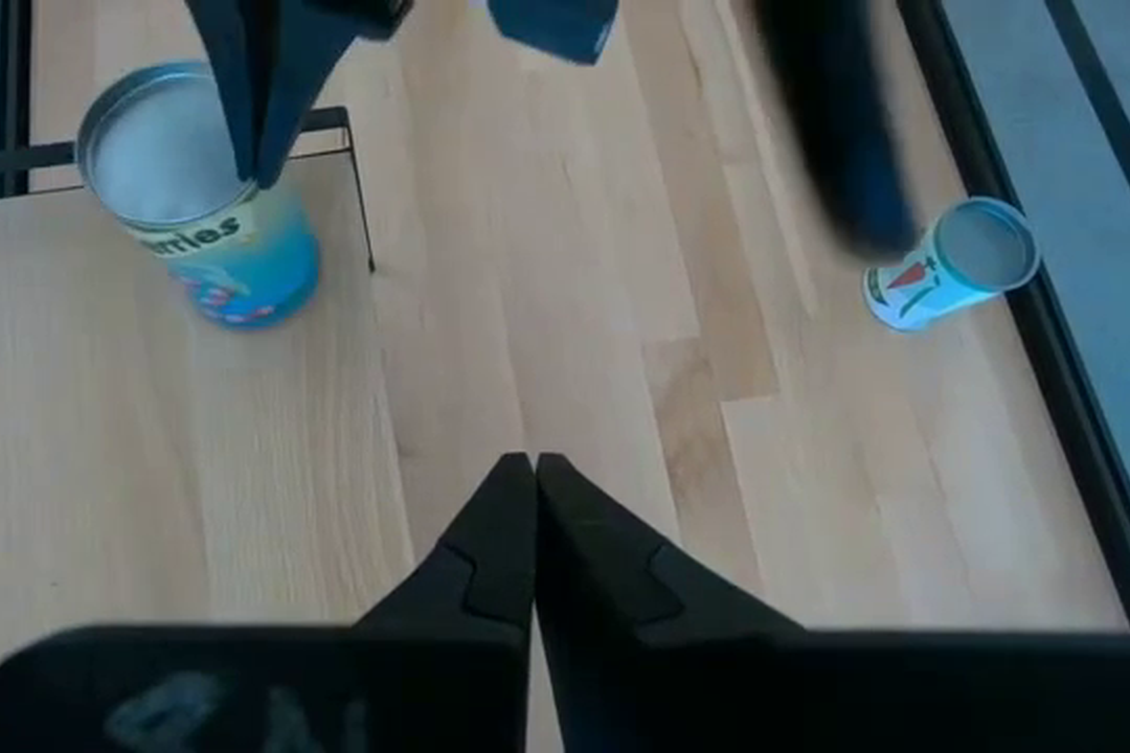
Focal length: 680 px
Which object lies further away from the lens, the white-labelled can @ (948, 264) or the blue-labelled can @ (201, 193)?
white-labelled can
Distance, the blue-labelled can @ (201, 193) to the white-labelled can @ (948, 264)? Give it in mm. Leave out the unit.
446
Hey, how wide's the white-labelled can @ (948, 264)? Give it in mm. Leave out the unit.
55
